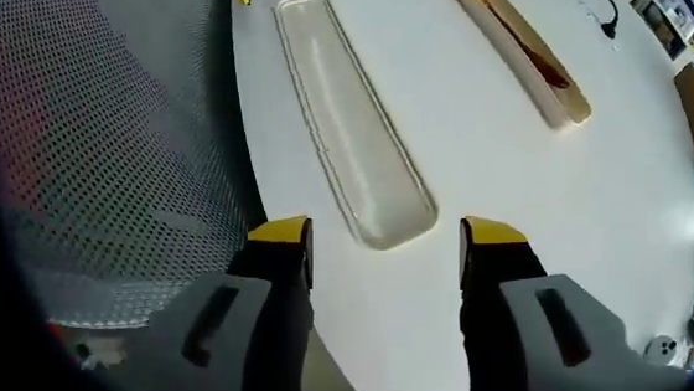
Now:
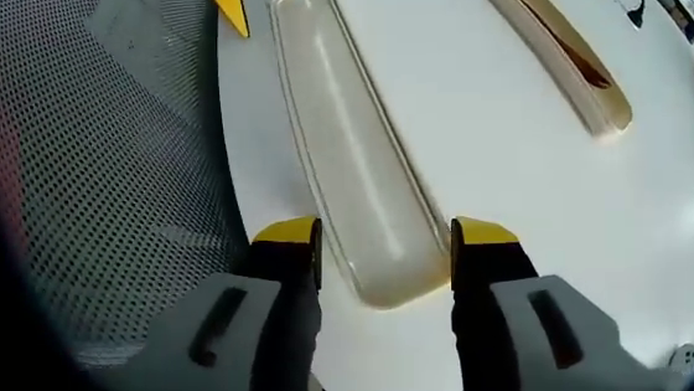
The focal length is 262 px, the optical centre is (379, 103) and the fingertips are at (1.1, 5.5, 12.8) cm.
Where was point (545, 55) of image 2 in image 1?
[513, 60]
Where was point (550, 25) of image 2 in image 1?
[519, 34]
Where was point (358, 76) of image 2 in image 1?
[355, 74]
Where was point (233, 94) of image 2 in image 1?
[248, 84]
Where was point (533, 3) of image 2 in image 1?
[505, 15]
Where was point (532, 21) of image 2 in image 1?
[502, 31]
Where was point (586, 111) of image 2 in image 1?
[547, 108]
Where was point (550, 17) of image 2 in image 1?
[519, 28]
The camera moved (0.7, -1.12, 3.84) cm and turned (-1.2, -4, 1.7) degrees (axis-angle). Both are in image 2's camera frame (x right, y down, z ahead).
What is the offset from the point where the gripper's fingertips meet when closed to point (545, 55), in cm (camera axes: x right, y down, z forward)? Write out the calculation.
Same point in image 1: (513, 60)
Lens distortion: too large to triangulate
Depth ~ 19.3 cm
Right of the camera ~ 14.5 cm
Down from the camera ~ -4.2 cm
Offset = (right, down, depth) - fingertips = (14.5, -4.2, 19.3) - (1.1, 5.5, 12.8) = (13.4, -9.7, 6.5) cm
Between the fingers? no
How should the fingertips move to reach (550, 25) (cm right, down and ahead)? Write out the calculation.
Same point in image 1: (519, 34)
Lens distortion: too large to triangulate
Depth ~ 21.1 cm
Right of the camera ~ 16.9 cm
Down from the camera ~ -7.7 cm
Offset = (right, down, depth) - fingertips = (16.9, -7.7, 21.1) - (1.1, 5.5, 12.8) = (15.8, -13.2, 8.3) cm
Between the fingers? no
